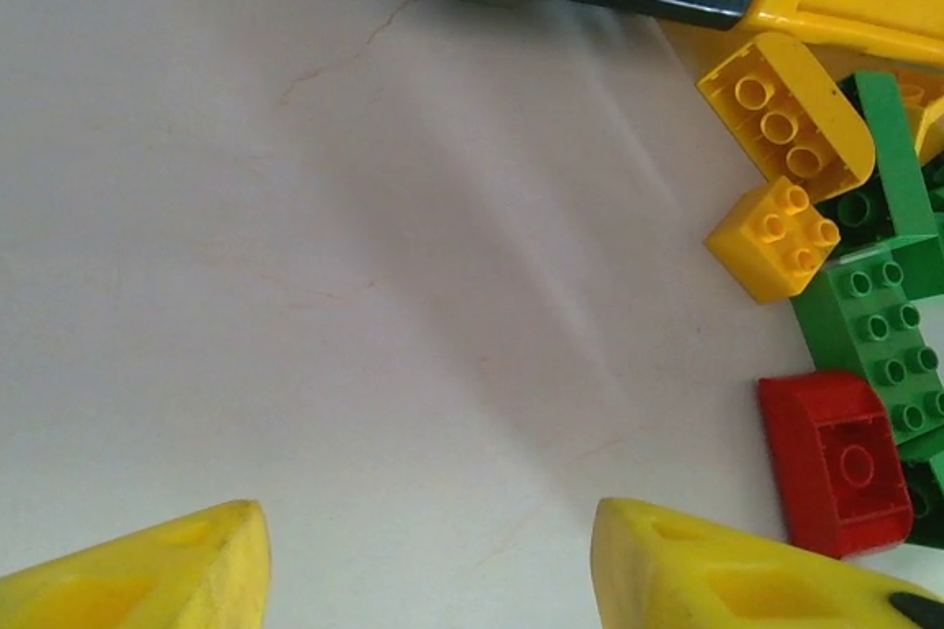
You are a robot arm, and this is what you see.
Q: If I draw an arrow from the gripper to the red brick at pixel (829, 459), does it point right or left?
A: Right
Q: Moving the green brick at pixel (880, 325) the greatest distance sideways to touch a side border, which border, right or left, would it touch?
A: Left
